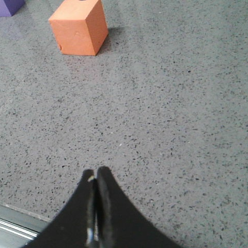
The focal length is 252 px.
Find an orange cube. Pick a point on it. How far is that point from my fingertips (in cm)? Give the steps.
Where the fingertips would meet: pixel (100, 187), depth ≈ 11.7 cm
Orange cube: pixel (79, 27), depth ≈ 34.6 cm
Ahead = object depth − fingertip depth = 34.6 − 11.7 = 22.9 cm
Right of the fingertips ≈ -2.8 cm
Down from the fingertips ≈ -15.6 cm
Straight-line distance = √(ahead² + right² + down²) = √(22.9² + (-2.8)² + (-15.6)²) = 27.8 cm
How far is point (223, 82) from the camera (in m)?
0.275
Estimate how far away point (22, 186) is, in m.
0.256
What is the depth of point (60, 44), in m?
0.385
